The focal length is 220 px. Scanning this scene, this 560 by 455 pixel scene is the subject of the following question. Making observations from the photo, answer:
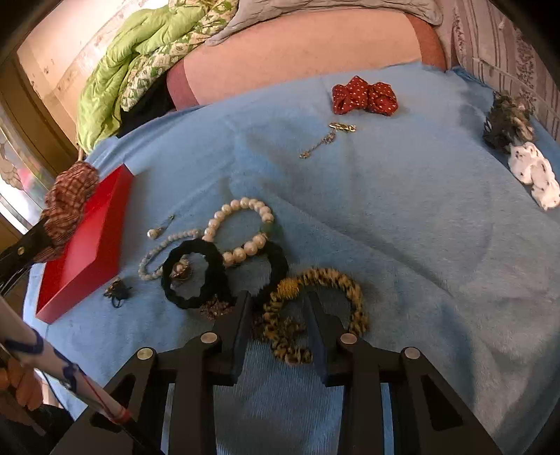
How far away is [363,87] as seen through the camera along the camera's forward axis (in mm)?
204

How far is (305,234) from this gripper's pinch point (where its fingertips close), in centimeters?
5.2

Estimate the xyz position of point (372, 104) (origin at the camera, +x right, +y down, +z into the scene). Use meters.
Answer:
(0.119, -0.169, 0.206)

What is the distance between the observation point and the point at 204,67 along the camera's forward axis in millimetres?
406

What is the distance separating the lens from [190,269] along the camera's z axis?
0.166m

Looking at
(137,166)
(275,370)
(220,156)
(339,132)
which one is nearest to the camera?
(275,370)

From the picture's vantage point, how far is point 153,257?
0.632 ft

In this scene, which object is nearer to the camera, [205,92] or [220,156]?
[220,156]

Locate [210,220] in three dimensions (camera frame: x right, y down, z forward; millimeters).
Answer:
(-59, -19, 187)

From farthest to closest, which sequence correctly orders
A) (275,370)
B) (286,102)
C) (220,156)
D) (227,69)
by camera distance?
(227,69) > (286,102) > (220,156) > (275,370)

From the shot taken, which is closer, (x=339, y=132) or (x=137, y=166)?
(x=339, y=132)

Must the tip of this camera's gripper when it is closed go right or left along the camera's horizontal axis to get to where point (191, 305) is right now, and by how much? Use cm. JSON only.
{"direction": "left", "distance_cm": 6.1}

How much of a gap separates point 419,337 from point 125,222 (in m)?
0.346

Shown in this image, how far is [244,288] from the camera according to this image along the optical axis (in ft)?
0.475

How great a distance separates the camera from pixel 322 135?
0.728 feet

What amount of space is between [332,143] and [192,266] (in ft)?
0.608

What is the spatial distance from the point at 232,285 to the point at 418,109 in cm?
31.9

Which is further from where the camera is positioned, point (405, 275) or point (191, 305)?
point (191, 305)

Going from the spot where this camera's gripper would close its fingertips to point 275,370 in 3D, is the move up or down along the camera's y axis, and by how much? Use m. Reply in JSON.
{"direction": "down", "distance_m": 0.037}

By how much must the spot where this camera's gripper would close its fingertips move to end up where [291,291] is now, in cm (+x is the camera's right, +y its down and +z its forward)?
(0.8, -0.7, -0.4)

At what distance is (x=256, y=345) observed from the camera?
119mm

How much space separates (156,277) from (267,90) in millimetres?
425

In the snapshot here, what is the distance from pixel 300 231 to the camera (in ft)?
0.509

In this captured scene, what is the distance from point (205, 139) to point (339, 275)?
12.11 inches

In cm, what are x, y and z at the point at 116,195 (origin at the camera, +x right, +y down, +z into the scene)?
(-24.4, -7.1, 25.7)

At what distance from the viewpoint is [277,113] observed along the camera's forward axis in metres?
0.288

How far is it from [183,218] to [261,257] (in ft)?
0.356
